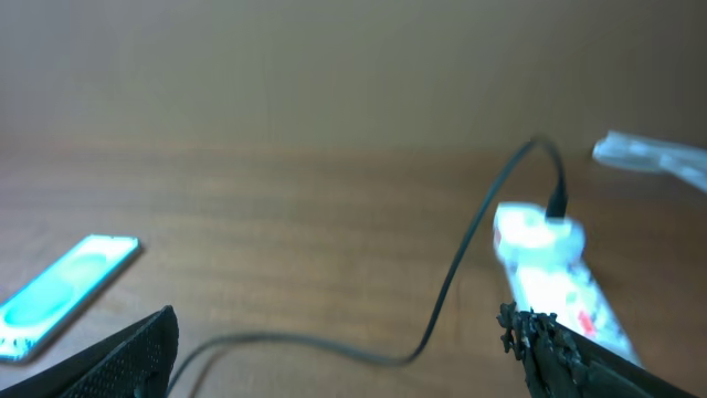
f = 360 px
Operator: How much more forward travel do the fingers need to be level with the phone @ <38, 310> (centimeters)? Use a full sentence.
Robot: The approach-axis offset between the TCP and the phone @ <38, 310> is 16.2 cm.
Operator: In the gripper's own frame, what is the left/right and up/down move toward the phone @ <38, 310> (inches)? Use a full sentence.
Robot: Move the gripper 10.5 in to the left and 5.6 in down.
